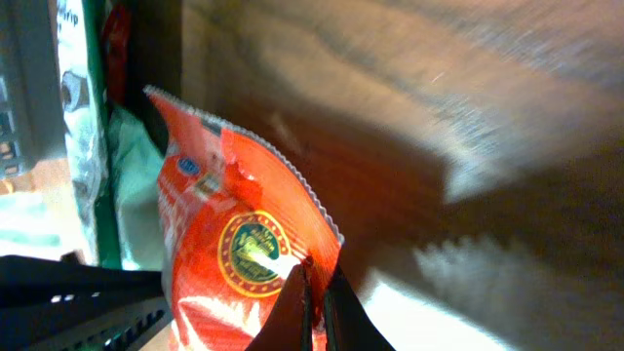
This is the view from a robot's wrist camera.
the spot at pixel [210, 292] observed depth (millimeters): 119
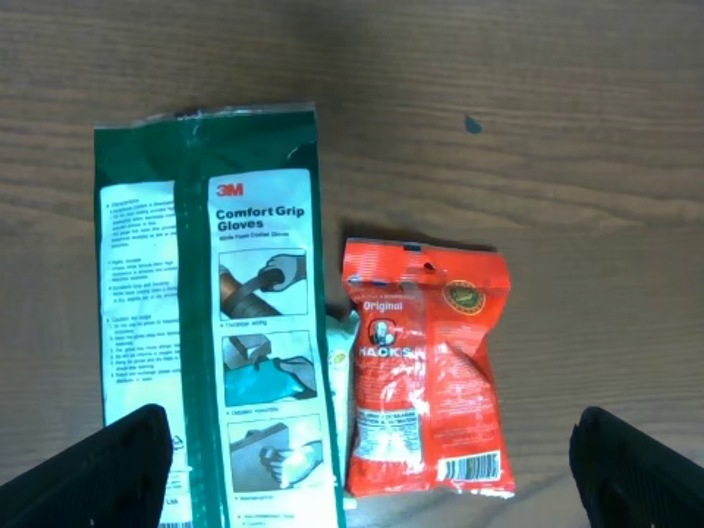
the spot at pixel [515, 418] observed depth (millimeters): 333
